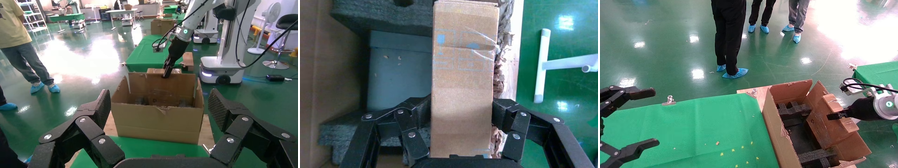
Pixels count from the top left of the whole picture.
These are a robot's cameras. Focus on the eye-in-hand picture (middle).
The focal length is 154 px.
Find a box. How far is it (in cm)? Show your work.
Location: (462, 87)
Endpoints: (432, 78), (492, 80)
Apparent size = sqrt((492 - 432)^2 + (80 - 78)^2) = 60 px
Actual size ≈ 5.0 cm
Depth = focal length * actual size / apparent size = 154 * 5.0 / 60 = 12.8 cm
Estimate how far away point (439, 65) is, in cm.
12.3
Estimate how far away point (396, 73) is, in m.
0.397
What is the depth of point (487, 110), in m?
0.129
